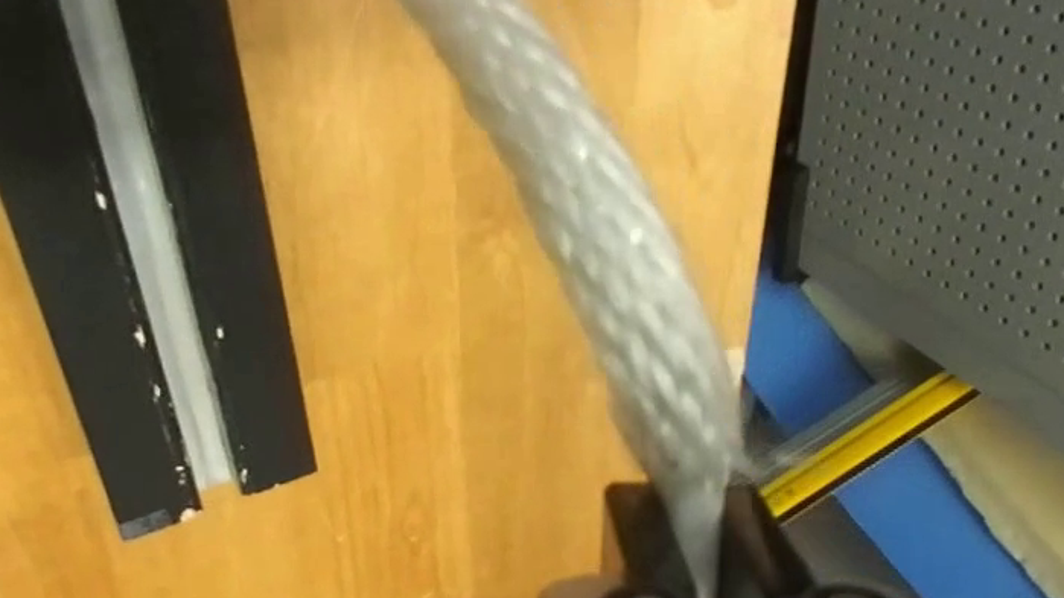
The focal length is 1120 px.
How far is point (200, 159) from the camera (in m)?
0.304
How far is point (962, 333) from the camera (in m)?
1.109
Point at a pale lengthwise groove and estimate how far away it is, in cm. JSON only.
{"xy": [162, 277], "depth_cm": 32.1}
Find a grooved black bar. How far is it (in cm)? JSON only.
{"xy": [67, 270], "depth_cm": 30.6}
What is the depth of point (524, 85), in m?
0.140
